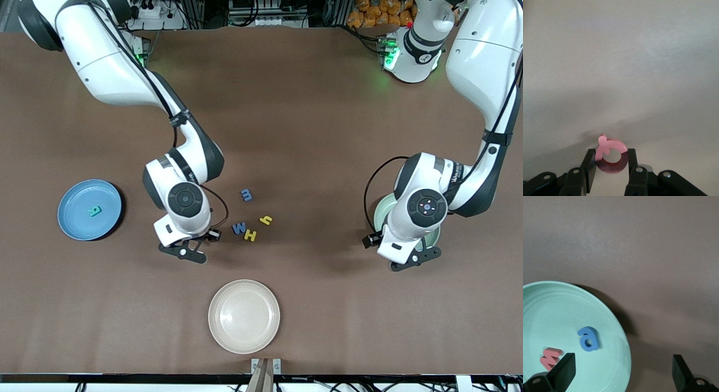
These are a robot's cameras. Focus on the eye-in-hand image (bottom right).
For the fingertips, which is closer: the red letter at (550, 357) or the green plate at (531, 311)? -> The red letter.
